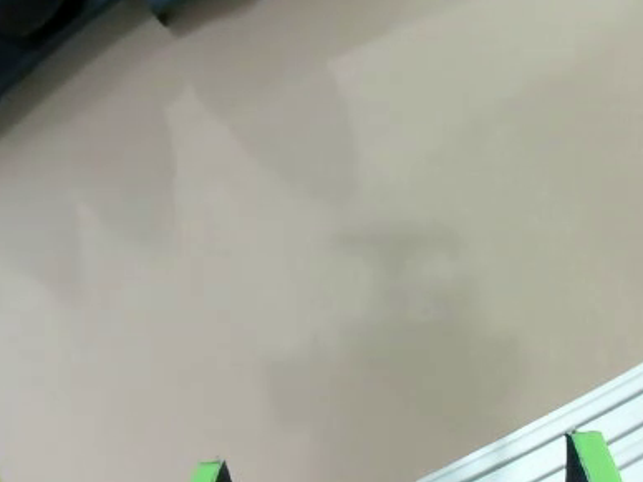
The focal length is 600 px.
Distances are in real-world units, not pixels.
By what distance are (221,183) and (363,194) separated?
0.321ft

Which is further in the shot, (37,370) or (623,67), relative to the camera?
(37,370)

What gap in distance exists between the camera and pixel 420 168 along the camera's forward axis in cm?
39.3

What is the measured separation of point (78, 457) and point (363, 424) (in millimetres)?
222

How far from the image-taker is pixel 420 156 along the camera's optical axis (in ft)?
1.290

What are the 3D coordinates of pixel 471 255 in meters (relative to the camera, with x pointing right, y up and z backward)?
(0.098, -0.009, -0.386)

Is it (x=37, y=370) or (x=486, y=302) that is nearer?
(x=486, y=302)

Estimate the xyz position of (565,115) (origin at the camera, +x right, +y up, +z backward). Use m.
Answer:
(0.164, 0.089, -0.382)

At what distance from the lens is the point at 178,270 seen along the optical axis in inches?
16.17

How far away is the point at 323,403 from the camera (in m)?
0.395

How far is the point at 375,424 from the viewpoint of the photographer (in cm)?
39.0

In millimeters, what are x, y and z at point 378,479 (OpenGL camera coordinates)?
(37, -163, -388)

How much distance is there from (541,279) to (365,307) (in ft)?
0.389

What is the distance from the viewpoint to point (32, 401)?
0.423 meters

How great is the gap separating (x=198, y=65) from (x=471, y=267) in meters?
0.237

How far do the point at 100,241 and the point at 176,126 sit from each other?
0.098 m

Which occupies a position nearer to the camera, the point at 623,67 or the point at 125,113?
the point at 623,67

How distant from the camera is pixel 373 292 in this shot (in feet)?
1.291

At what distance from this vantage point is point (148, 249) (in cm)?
41.4

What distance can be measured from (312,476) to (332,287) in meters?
0.132

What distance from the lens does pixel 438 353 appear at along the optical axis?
387 mm
